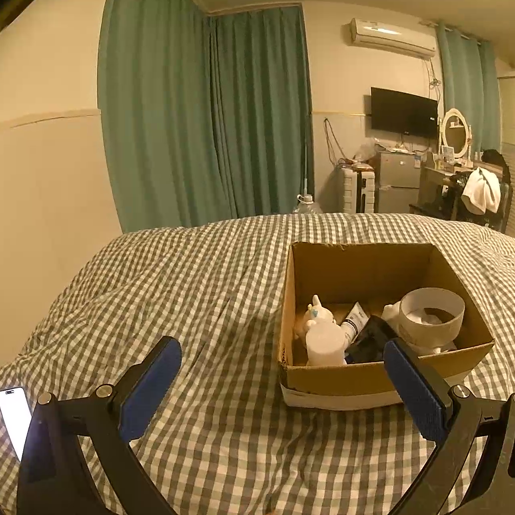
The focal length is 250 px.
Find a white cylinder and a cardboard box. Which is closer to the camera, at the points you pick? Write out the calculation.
White cylinder: at (326, 340), depth ≈ 18.6 cm
Cardboard box: at (374, 275), depth ≈ 34.2 cm
Compare the depths: 18.6 < 34.2
Answer: white cylinder
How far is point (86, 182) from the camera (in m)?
0.603
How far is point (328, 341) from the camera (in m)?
0.185
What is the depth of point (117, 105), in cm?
72.5
